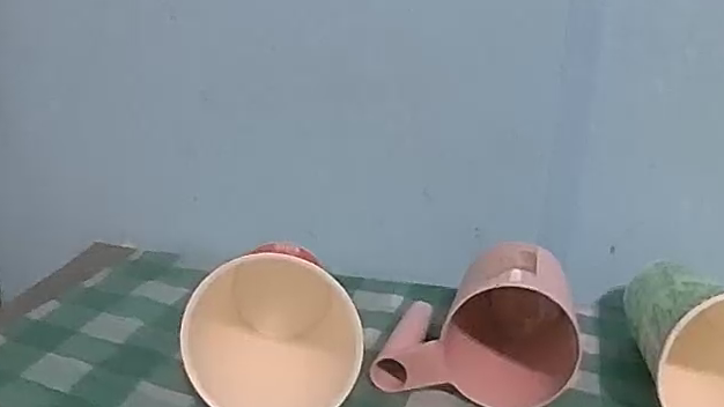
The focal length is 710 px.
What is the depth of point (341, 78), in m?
0.485
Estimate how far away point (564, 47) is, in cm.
47.0
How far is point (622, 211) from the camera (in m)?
0.511
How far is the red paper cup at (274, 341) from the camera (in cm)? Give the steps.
Physical span ~ 8.9 cm
Opposite edges: (179, 341), (363, 341)
Span in pixels = 363 - 179 = 184 px
Depth = focal length * physical span / span in pixels = 710 * 8.9 / 184 = 34.3 cm
